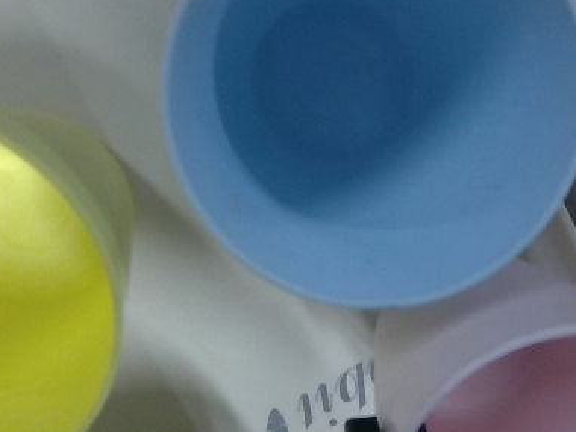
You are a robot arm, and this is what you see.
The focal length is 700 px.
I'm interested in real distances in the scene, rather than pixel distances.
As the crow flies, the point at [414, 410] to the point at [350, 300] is 2.5 centimetres.
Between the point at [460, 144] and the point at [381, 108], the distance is 3.8 centimetres.
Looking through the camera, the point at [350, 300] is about 14.3 centimetres away.
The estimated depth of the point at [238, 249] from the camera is 14.2 centimetres.
